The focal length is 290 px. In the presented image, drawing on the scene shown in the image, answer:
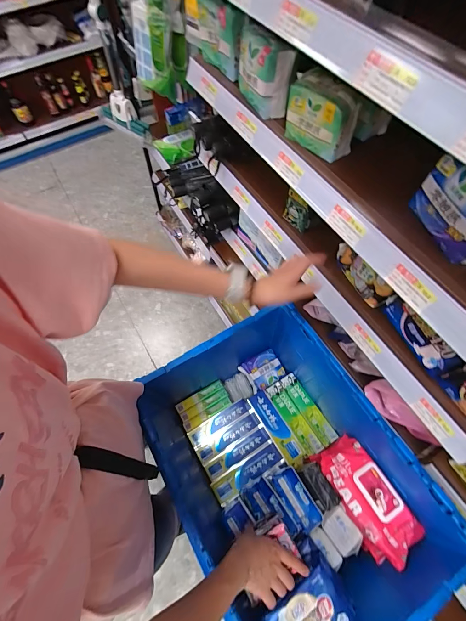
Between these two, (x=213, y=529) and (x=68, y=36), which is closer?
(x=213, y=529)

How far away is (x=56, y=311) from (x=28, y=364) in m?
0.053

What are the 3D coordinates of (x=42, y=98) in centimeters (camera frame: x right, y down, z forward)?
(-137.2, -152.7, 208.5)

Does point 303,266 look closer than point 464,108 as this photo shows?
No

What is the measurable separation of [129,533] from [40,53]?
2829 mm

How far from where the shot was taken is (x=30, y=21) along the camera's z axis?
188.8 centimetres

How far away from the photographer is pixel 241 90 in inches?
20.17

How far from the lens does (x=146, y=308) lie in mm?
1596

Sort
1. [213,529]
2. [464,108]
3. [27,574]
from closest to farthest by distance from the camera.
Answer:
1. [27,574]
2. [464,108]
3. [213,529]

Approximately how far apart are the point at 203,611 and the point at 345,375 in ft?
1.443

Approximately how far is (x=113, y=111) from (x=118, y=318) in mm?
959

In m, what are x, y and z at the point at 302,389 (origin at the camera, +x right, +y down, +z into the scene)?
(0.193, 0.221, 0.807)

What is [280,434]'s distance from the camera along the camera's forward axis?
75.4 cm

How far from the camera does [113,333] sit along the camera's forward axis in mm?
1545

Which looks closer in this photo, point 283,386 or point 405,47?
point 405,47

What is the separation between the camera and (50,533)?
0.787ft

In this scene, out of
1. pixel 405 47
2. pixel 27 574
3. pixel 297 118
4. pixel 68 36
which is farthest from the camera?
pixel 68 36

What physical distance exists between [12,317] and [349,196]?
43.7cm

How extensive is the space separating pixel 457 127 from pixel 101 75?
2.780m

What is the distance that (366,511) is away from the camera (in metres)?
0.584

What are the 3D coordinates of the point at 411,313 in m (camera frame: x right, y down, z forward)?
(0.295, 0.006, 0.478)

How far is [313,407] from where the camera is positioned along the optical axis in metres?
0.785

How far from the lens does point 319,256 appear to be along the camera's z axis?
49.5cm
